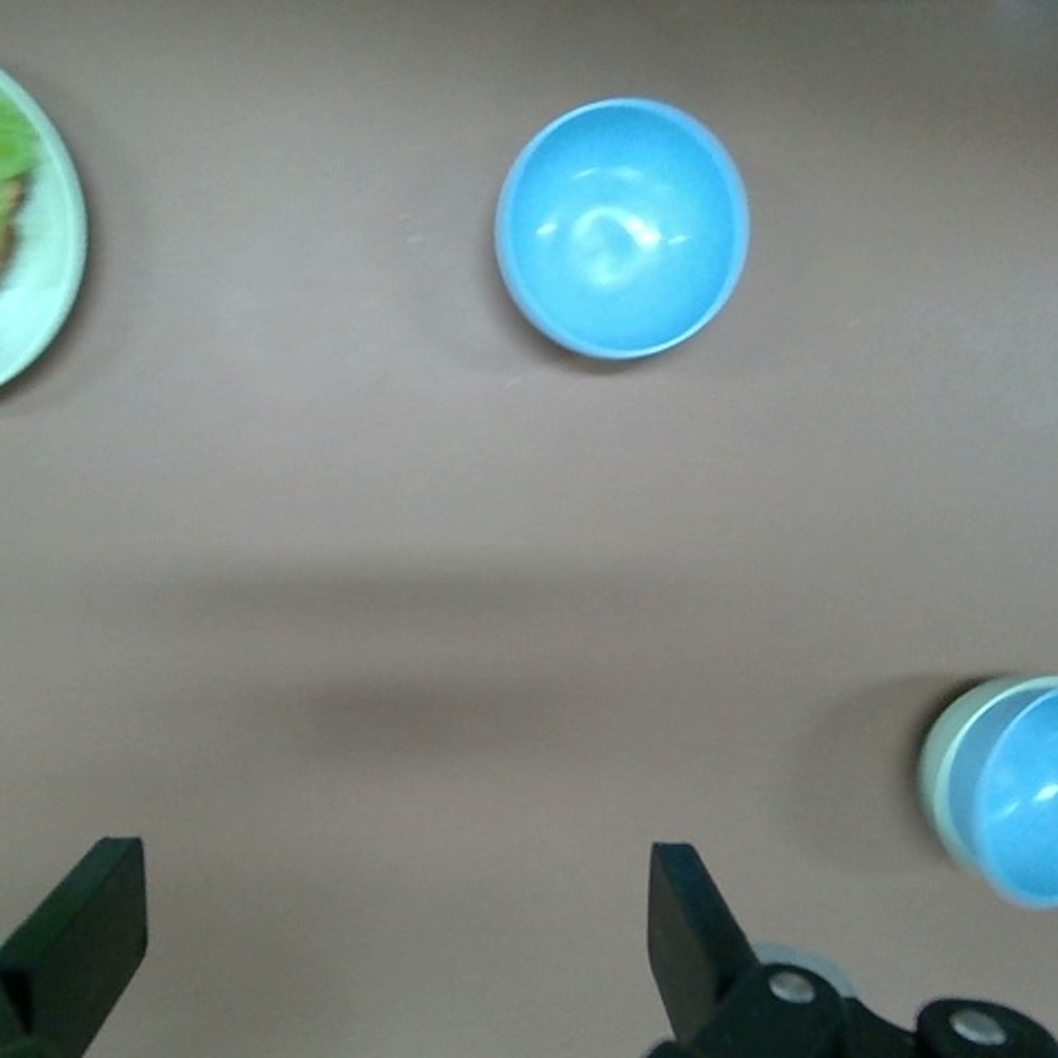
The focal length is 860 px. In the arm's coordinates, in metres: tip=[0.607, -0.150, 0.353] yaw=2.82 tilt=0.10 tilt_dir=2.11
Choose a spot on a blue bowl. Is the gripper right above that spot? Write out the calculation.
Blue bowl: pixel (620, 210)
Where the gripper would land: (391, 551)
Error right in the image ≈ 0.140 m
Error up in the image ≈ 0.197 m
Image right, in the arm's axes = (cos(yaw), sin(yaw)) = (cos(2.82), sin(2.82)) = (-0.949, 0.316)
Image up, in the arm's axes = (-sin(yaw), cos(yaw)) = (-0.316, -0.949)
Move = error right * image right + error up * image up = 0.140 * (-0.949, 0.316) + 0.197 * (-0.316, -0.949) = (-0.195, -0.143) m
Target = tip + move = (0.607, -0.150) + (-0.195, -0.143) = (0.412, -0.293) m
Length of the move = sqrt((-0.195)^2 + (-0.143)^2) = 0.242 m
Lined up (within 0.02 m)? 0.242 >= 0.02, so no
